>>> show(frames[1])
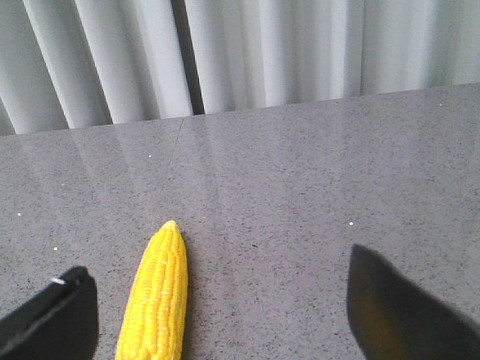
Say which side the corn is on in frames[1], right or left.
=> left
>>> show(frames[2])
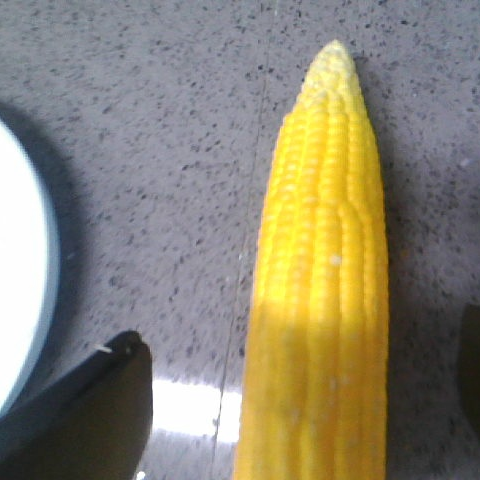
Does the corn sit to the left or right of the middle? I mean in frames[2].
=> right
